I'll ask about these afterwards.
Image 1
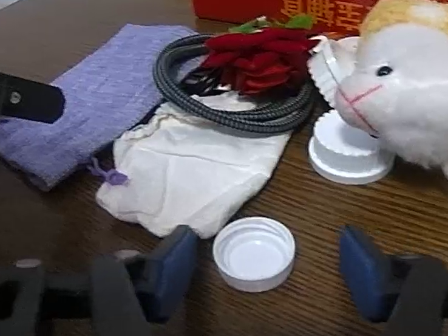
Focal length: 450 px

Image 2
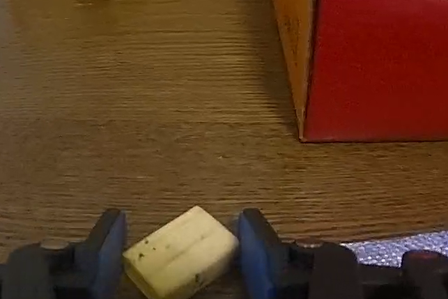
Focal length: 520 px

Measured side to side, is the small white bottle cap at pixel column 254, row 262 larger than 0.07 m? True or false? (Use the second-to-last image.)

False.

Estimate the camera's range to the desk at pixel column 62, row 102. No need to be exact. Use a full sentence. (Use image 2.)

The image puts the desk at pixel column 62, row 102 at a depth of 0.24 m.

